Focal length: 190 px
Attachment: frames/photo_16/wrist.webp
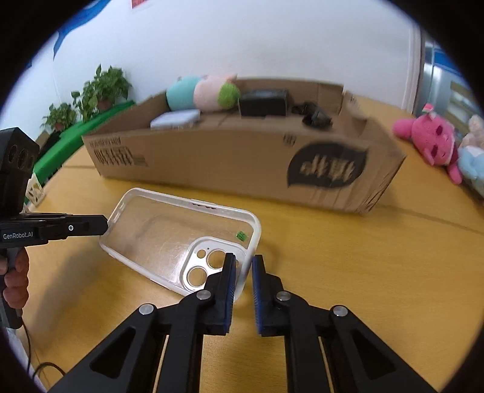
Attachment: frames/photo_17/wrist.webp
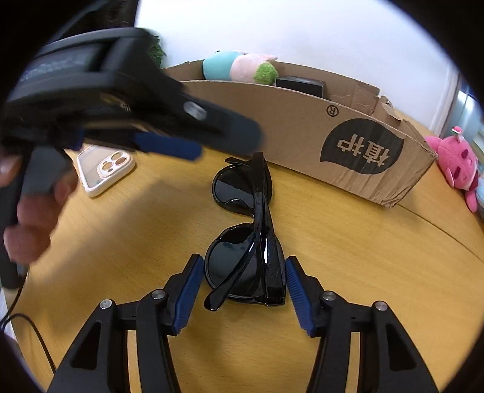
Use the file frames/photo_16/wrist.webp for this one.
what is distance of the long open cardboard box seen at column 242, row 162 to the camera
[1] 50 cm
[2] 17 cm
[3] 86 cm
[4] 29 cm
2
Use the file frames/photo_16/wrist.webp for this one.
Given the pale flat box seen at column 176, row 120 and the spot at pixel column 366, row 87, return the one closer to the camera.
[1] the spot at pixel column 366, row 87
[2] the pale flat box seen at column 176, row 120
2
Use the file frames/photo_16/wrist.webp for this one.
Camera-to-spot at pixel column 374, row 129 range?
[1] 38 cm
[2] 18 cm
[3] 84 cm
2
